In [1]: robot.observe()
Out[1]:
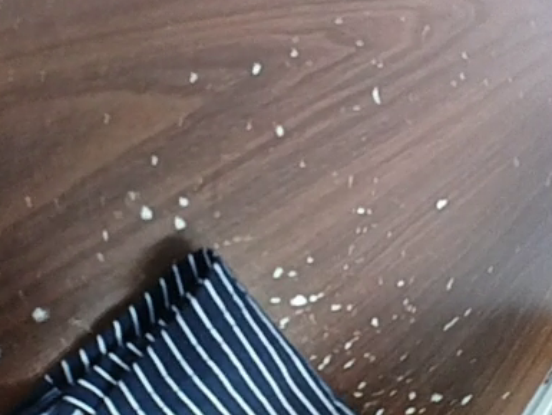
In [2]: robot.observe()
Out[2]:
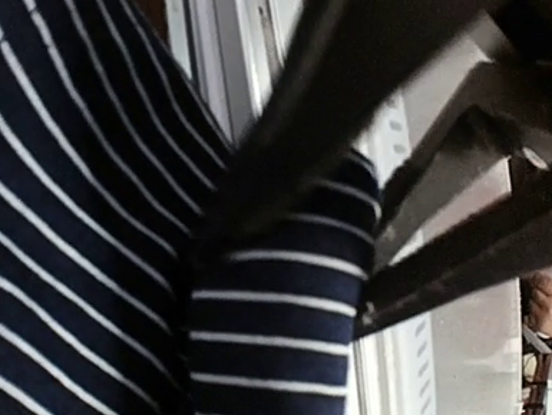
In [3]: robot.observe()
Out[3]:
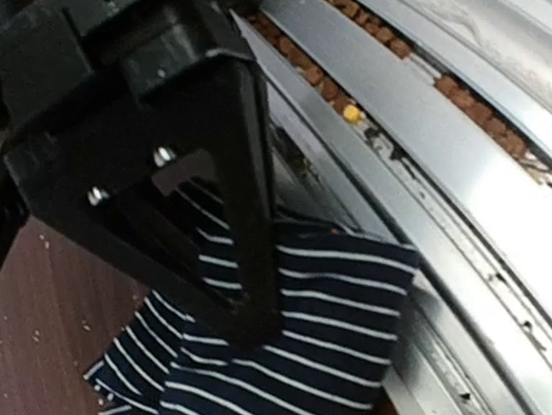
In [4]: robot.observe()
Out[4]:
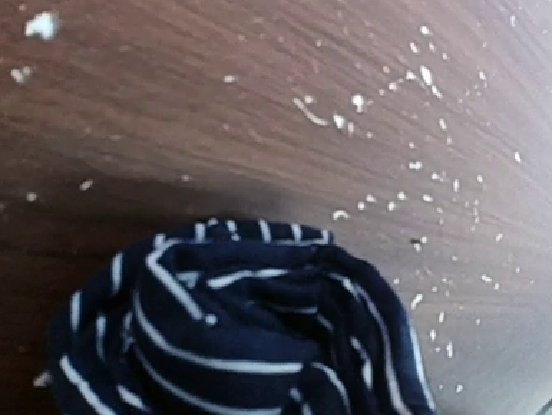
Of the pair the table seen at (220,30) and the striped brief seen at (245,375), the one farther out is the table.
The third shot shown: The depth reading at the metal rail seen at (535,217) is 120 mm.
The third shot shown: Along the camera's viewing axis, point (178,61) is 90 mm out.
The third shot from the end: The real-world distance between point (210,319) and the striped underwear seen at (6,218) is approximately 37 mm.
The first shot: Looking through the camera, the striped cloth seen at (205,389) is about 148 mm away.
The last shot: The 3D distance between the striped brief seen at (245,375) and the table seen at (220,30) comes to 65 mm.
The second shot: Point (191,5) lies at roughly 122 mm from the camera.
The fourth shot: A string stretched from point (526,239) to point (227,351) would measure 235 mm.
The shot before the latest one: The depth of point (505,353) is 116 mm.
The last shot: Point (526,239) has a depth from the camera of 251 mm.
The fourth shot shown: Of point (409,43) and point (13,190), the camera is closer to point (13,190).
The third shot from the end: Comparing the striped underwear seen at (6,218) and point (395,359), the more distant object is point (395,359).
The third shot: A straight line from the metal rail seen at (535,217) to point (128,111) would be 109 mm long.
